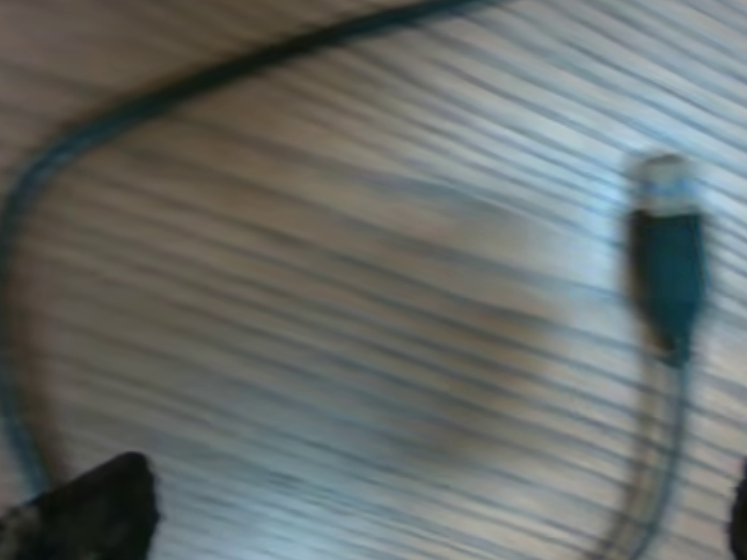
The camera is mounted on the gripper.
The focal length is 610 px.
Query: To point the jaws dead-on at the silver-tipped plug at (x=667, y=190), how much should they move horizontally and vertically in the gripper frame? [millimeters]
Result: It's 53 millimeters right and 27 millimeters up in the gripper's frame.
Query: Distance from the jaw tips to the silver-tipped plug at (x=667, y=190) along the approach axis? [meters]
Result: 0.070 meters forward.
